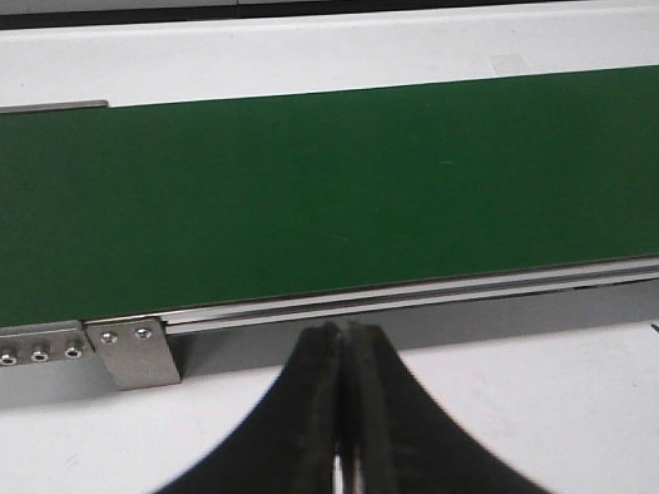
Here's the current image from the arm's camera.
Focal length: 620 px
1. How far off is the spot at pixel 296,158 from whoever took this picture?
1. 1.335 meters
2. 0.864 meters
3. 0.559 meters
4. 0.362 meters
4. 0.362 meters
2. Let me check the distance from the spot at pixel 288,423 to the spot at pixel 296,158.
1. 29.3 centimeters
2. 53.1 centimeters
1. 29.3 centimeters
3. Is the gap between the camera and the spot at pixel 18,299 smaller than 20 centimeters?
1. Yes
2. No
2. No
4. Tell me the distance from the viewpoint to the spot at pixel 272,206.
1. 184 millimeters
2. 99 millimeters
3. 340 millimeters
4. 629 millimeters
3. 340 millimeters
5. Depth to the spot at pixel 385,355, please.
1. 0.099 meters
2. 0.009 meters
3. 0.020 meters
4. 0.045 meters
1. 0.099 meters
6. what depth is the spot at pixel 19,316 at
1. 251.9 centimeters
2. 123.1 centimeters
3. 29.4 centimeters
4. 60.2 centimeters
3. 29.4 centimeters
